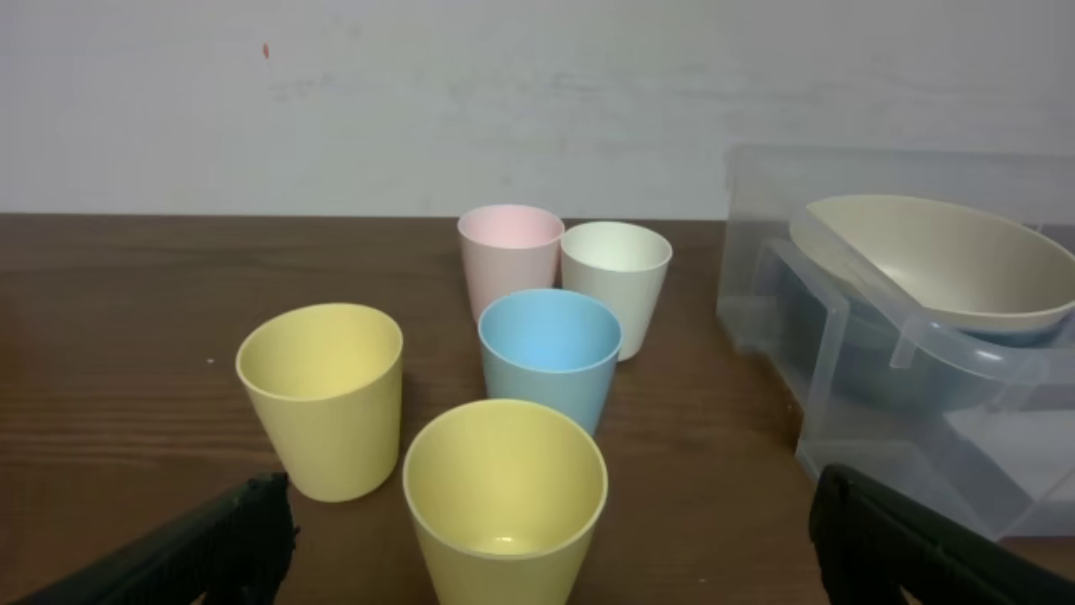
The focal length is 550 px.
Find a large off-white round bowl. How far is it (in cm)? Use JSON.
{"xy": [980, 268], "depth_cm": 40.2}
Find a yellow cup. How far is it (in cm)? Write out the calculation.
Pixel: (319, 368)
Opposite edges: (319, 305), (319, 499)
Span in pixels = 499 - 305 = 194 px
Physical span: about 10.0 cm
Depth = focal length * physical span / span in pixels = 550 * 10.0 / 194 = 28.4 cm
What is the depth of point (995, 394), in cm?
21.7
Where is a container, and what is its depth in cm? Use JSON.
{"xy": [938, 405], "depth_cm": 24.0}
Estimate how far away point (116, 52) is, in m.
0.49
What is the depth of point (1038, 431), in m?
0.23
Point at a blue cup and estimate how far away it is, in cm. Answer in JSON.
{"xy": [550, 333], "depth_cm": 32.2}
